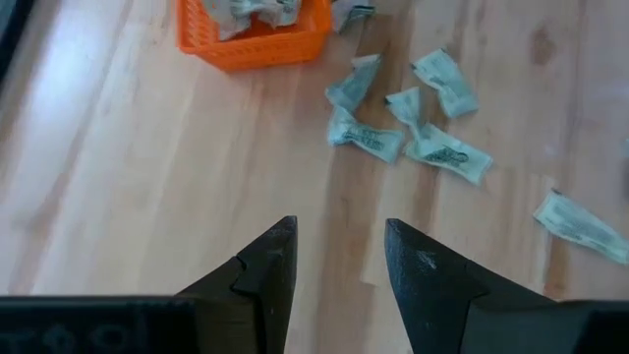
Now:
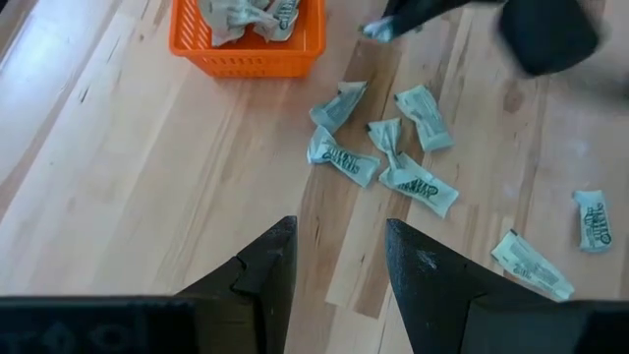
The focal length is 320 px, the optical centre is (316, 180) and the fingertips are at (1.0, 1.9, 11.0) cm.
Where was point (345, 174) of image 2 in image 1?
[369, 152]
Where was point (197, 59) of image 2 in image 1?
[206, 55]
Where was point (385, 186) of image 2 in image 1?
[412, 159]
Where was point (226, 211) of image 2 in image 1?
[253, 205]
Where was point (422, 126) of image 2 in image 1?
[444, 92]
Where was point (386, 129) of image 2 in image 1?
[406, 100]
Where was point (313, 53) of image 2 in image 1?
[321, 32]
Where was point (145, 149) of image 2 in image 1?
[170, 153]
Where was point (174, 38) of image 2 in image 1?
[181, 38]
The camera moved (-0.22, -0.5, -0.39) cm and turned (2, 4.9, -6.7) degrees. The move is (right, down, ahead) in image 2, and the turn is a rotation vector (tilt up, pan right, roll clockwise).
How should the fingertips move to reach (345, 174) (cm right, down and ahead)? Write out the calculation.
Match in image 1: (369, 152)
Lens distortion: small
With the camera's turn undone = (369, 152) rotated by (-2, -4.9, 6.7) degrees = (343, 168)
Shift in y = 168 - 174 = -6 px, too small to triangulate
Depth ≈ 26.1 cm
Right of the camera = (x - centre x) · depth / focal length = (345 - 316) · 26.1 / 320 = 2.4 cm
Down from the camera = (y - centre y) · depth / focal length = (174 - 180) · 26.1 / 320 = -0.5 cm
From the fingertips = (right, down, depth) - fingertips = (2.4, -0.5, 26.1) - (1.0, 1.9, 11.0) = (1.4, -2.4, 15.1) cm
Would the fingertips close on that exact spot? no
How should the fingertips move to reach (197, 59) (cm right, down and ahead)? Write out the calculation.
Match in image 1: (206, 55)
Lens distortion: small
With the camera's turn undone = (206, 55) rotated by (-2, -4.9, 6.7) degrees = (191, 50)
Shift in y = 50 - 59 = -9 px, too small to triangulate
Depth ≈ 23.5 cm
Right of the camera ≈ -8.9 cm
Down from the camera ≈ -9.0 cm
From the fingertips = (right, down, depth) - fingertips = (-8.9, -9.0, 23.5) - (1.0, 1.9, 11.0) = (-9.9, -10.9, 12.5) cm
Would the fingertips close on that exact spot? no
